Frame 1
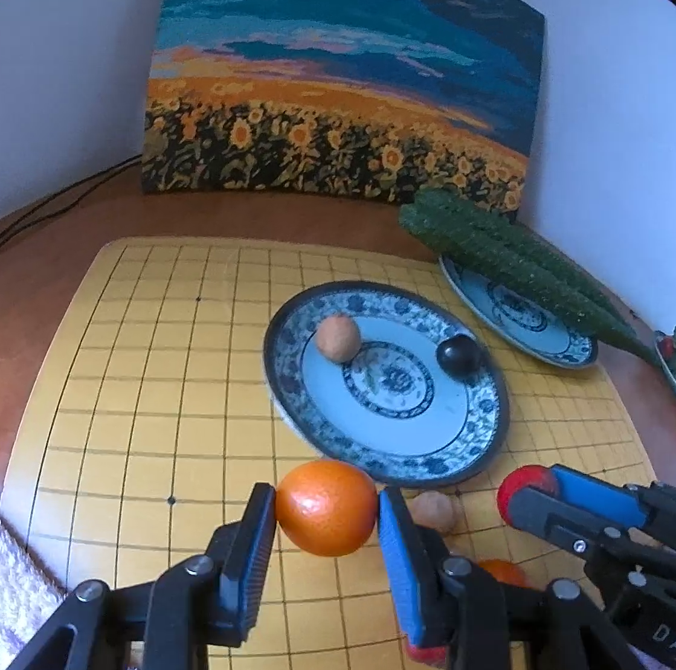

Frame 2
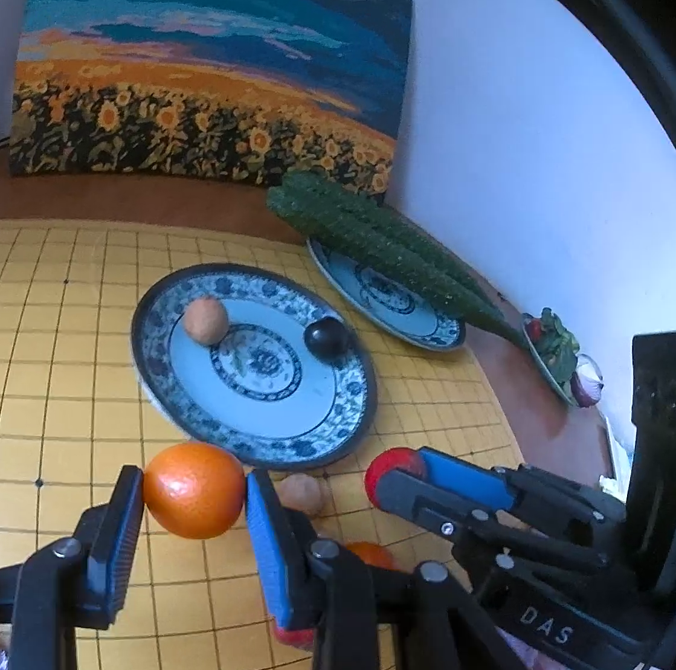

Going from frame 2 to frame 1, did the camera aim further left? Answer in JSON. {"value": "yes"}
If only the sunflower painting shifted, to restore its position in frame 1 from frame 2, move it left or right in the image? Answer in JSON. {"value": "right"}
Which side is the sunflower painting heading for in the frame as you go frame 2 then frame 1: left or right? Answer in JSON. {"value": "right"}
